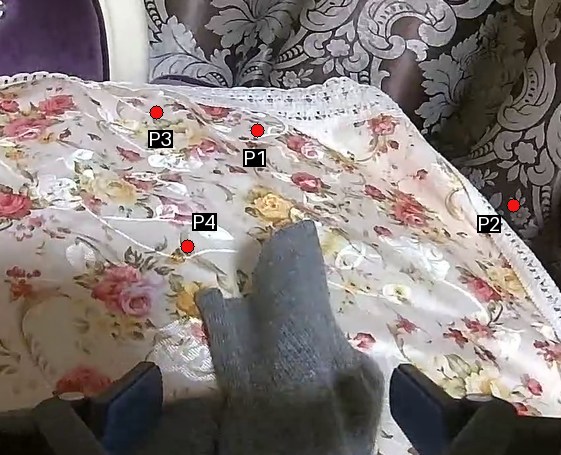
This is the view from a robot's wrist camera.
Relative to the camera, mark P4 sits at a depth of 20.6 centimeters.
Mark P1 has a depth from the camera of 33.3 centimeters.
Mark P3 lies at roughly 30.7 centimeters from the camera.
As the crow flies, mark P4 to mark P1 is 14.9 centimeters.
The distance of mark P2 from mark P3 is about 28.6 centimeters.
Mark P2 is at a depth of 37.6 centimeters.
